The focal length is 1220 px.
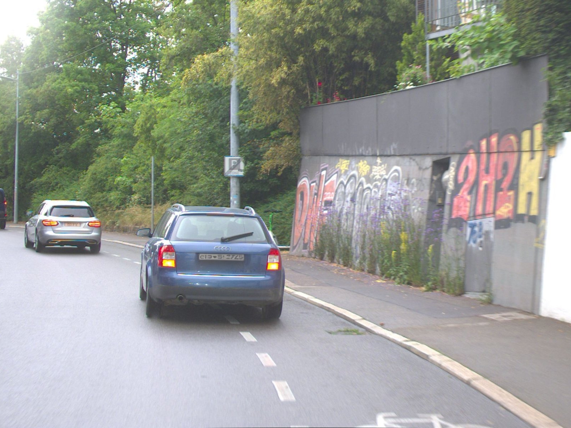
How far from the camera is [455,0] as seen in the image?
2627 centimetres

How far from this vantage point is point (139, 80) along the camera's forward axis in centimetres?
6157

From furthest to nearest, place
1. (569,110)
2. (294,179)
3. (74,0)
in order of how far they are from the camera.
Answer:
1. (74,0)
2. (294,179)
3. (569,110)

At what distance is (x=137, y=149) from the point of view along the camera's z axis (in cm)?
5369

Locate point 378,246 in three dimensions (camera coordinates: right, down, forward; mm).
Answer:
(1841, 638, 24151)

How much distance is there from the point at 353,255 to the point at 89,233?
32.9 ft

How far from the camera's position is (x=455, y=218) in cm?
1940

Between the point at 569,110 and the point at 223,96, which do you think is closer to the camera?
the point at 569,110

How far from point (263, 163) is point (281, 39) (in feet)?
20.4

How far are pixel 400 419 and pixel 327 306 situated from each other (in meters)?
9.15

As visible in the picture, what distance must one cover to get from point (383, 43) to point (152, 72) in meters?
30.3

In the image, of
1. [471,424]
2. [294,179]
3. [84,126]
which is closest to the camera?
[471,424]

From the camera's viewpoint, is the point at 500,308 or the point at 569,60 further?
the point at 500,308

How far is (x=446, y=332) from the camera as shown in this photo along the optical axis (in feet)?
45.6

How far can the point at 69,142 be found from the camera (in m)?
67.5

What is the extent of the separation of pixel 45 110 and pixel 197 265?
2107 inches

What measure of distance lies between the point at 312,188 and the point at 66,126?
39.0 metres

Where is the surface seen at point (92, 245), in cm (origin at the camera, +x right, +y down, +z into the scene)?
(-526, 85, 3349)

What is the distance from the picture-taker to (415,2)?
2957 cm

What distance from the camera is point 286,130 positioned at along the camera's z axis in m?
37.3

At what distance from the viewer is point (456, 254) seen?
18.8 meters

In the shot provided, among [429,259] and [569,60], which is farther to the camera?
[429,259]

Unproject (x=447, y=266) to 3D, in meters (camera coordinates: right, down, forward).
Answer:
(2.58, 0.84, 19.46)
